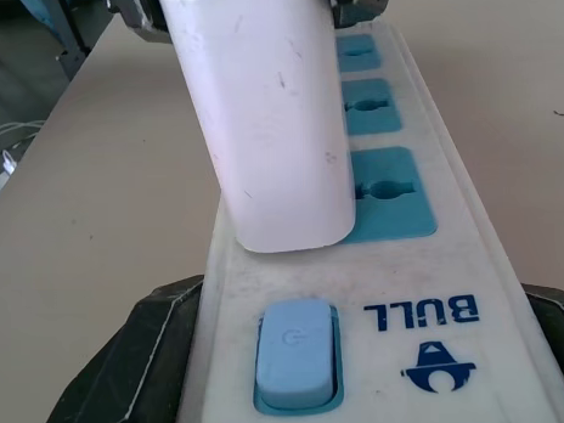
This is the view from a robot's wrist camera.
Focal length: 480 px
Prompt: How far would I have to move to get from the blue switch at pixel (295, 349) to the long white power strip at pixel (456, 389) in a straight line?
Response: 2.3cm.

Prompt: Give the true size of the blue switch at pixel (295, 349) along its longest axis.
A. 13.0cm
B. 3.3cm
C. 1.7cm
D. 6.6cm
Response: C.

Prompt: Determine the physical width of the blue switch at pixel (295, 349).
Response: 1.1cm.

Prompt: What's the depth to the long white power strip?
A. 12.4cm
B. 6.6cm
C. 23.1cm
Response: B.

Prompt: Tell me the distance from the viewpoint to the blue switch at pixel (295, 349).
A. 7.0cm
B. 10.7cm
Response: A.

